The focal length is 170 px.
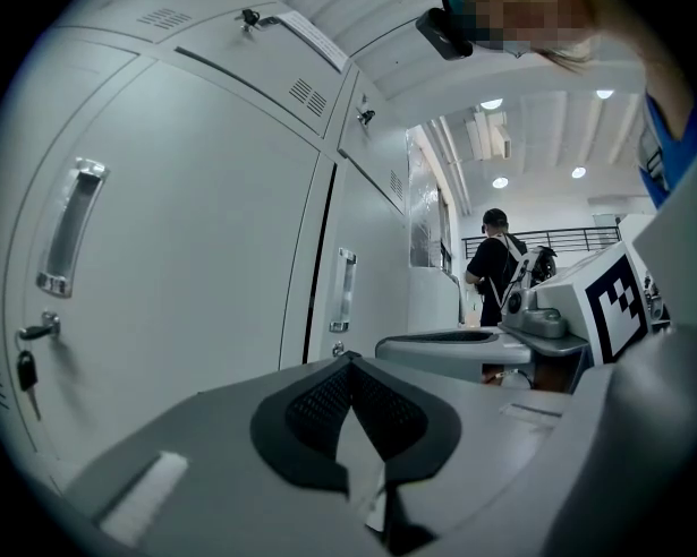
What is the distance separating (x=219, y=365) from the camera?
5.02 inches

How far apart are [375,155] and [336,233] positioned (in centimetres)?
24.8

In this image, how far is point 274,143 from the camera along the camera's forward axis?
0.168m

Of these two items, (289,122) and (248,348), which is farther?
(289,122)

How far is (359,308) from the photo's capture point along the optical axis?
0.906 feet

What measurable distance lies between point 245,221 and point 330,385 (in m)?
0.162

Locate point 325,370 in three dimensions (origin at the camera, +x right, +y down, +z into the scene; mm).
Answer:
(-13, 51, 87)

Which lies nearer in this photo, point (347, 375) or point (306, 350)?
point (347, 375)

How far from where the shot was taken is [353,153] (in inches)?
10.73

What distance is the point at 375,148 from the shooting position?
340 millimetres

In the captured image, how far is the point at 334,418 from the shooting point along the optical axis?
8.0 centimetres

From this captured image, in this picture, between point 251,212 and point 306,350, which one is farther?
point 306,350

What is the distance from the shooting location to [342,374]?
0.302ft

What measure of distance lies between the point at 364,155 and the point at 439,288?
40.9cm

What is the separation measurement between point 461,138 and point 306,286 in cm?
553.4

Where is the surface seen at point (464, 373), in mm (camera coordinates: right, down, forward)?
(66, 55, 79)

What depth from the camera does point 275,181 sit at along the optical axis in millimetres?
174
